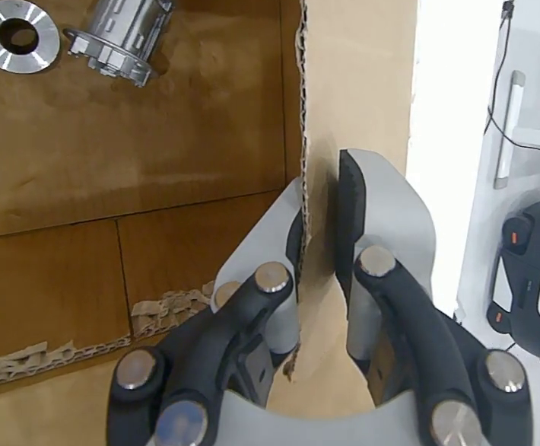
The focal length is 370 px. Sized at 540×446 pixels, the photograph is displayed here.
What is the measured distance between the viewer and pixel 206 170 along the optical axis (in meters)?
0.31

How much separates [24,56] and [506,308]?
166.3 cm

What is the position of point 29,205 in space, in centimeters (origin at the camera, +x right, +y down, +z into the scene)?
(-16.1, -1.1, 27.6)

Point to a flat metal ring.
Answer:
(17, 35)

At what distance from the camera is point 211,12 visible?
0.859 feet

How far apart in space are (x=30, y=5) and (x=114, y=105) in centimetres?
7.6

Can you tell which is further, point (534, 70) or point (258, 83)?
point (534, 70)

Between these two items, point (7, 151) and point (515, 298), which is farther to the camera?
point (515, 298)

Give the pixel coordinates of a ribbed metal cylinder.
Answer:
(122,20)

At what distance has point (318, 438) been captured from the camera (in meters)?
0.07

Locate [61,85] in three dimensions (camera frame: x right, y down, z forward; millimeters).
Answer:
(-138, -89, 255)

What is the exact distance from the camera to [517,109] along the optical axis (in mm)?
1266

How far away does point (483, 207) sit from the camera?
1.36 m

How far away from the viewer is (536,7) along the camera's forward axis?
1.19 meters

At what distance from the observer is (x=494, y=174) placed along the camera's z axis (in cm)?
133.4

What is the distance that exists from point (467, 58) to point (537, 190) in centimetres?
144.5

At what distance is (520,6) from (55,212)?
5.274ft

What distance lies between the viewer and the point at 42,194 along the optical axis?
276 mm
